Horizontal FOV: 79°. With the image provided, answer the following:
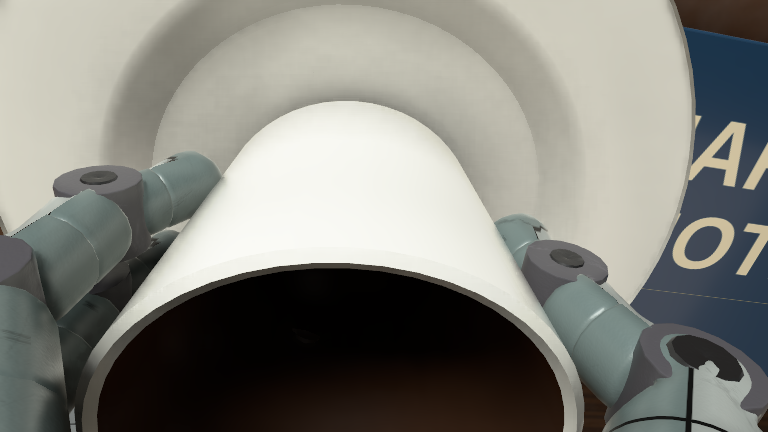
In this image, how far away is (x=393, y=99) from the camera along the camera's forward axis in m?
0.147

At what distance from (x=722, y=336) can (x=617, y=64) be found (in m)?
0.395

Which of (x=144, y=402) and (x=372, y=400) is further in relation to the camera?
(x=372, y=400)

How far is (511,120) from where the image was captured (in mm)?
152

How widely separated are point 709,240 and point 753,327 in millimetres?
115

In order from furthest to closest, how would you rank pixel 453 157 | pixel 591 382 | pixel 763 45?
1. pixel 763 45
2. pixel 453 157
3. pixel 591 382

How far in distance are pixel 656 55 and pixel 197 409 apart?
15.9 cm

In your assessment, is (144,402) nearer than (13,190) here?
Yes

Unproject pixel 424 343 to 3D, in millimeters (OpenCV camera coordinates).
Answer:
(13, 42, 152)

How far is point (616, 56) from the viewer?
0.136 metres

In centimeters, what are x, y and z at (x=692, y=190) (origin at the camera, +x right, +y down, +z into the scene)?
(23.1, -1.9, 34.8)

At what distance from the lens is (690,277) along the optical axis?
38.5 cm

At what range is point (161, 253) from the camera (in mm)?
117

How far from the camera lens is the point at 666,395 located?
0.071 metres

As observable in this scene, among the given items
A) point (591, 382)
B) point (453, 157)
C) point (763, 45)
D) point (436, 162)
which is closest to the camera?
point (591, 382)

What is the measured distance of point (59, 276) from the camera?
74 mm

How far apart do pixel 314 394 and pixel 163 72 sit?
10.7 centimetres

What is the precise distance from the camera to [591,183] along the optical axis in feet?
0.515

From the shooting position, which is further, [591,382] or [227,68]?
[227,68]

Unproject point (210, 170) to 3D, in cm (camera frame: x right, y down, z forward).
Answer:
(-4.2, -1.1, 11.4)

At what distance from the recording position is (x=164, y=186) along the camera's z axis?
10.3 cm

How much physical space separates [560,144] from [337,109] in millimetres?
75

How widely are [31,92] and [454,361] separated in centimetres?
14.6
